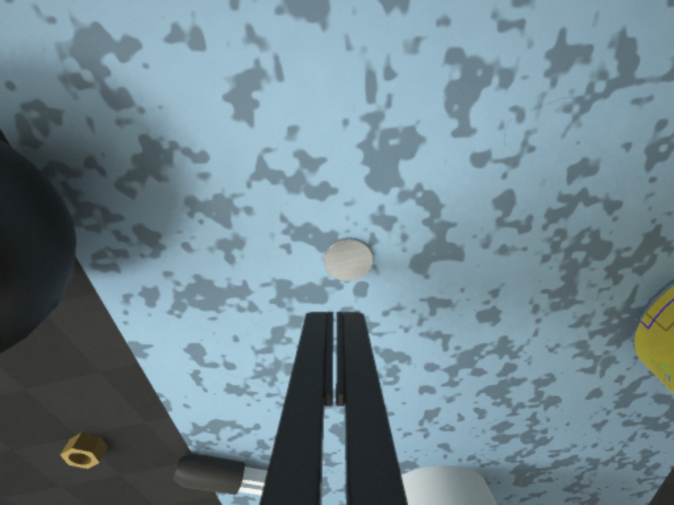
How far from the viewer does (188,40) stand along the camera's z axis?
0.097 m

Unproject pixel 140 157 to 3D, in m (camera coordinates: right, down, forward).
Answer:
(-0.062, -0.030, 0.112)

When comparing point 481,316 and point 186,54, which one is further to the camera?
point 481,316

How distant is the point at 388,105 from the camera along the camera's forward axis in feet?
0.350

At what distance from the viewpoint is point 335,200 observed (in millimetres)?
122

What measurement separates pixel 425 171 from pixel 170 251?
0.309ft

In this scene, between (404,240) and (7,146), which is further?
(404,240)

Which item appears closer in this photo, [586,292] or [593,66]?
[593,66]

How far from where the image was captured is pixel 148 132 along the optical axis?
109 millimetres

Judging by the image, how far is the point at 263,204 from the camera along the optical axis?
0.122m

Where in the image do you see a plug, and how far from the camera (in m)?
[219, 475], 0.187 m

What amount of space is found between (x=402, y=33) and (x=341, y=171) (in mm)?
42

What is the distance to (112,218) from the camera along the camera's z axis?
0.123 meters

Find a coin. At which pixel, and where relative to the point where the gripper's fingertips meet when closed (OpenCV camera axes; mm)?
[348, 259], offset (5, -18, 17)

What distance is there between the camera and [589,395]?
0.588 ft

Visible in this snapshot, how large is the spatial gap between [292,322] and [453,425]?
0.108 meters

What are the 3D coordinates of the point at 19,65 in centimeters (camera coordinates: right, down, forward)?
(-8.7, -5.1, 9.9)

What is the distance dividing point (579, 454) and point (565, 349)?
9.3 cm

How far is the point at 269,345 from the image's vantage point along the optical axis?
0.156 m

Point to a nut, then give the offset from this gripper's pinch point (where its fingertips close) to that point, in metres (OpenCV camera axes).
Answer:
[84,446], offset (-0.126, 0.077, 0.066)
